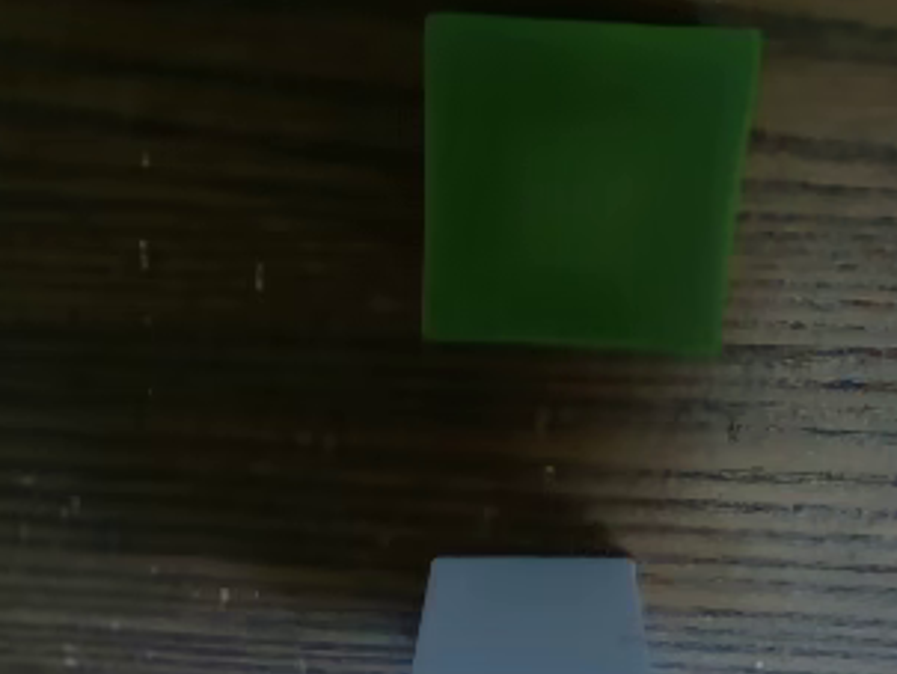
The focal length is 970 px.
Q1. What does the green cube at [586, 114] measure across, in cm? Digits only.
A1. 2.5

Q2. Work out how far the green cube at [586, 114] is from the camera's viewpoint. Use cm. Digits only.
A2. 7.6

